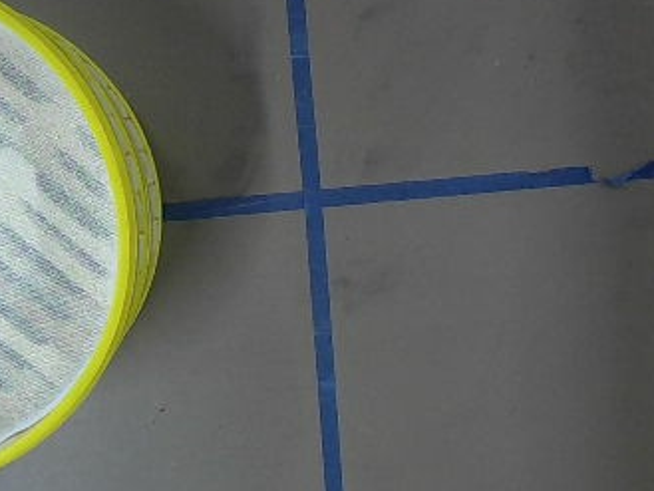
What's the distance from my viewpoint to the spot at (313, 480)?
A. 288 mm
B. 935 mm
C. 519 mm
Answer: C
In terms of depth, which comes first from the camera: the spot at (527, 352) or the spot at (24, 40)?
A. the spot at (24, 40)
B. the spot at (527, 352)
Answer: A
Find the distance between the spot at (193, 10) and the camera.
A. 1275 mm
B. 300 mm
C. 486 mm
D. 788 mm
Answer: C
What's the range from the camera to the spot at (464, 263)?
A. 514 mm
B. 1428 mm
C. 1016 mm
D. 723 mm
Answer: A
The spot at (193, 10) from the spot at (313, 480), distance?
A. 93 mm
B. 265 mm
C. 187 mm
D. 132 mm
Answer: B
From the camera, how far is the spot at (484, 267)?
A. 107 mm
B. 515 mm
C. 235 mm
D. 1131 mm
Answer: B
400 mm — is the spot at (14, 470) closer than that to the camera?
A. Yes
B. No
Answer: B
